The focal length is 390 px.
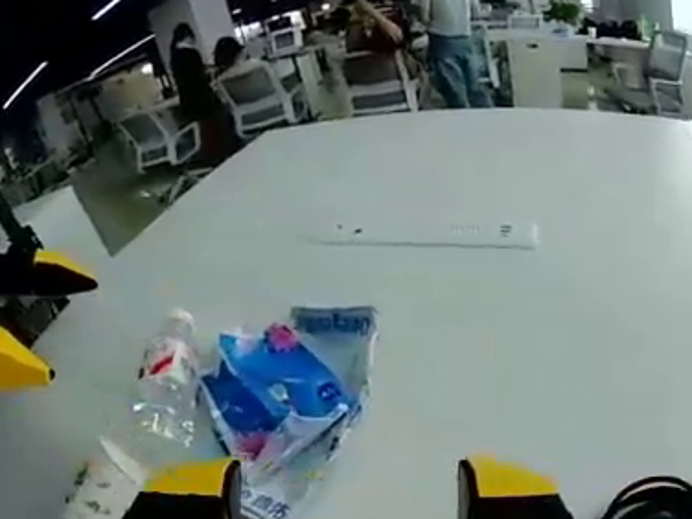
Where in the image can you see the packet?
(282, 402)

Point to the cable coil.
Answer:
[670,512]

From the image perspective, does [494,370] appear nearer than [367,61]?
Yes

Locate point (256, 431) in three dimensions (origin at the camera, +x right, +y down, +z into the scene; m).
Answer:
(-0.070, 0.135, 0.278)

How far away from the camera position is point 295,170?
2.606 feet

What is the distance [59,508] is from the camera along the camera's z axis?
24.8 centimetres

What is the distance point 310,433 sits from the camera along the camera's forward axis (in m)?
0.27

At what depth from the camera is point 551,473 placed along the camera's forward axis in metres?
0.21

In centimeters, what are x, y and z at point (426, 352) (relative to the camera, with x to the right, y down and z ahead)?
(7.2, 8.3, 33.7)

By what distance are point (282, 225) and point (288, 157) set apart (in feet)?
1.12

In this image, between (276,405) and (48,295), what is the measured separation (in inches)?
7.26

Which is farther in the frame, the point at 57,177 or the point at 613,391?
the point at 57,177

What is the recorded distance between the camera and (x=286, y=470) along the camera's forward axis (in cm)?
26.2

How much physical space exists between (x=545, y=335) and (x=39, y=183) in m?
5.93

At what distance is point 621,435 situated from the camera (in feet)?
0.71

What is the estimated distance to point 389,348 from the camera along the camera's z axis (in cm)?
34.9

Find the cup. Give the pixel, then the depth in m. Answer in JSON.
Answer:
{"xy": [105, 490], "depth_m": 0.215}

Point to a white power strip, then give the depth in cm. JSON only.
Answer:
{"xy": [431, 234], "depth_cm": 48.6}

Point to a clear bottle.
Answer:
[159,374]

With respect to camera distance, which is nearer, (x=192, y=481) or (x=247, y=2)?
(x=192, y=481)

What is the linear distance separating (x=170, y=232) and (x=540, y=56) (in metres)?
2.87

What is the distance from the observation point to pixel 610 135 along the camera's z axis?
0.65m
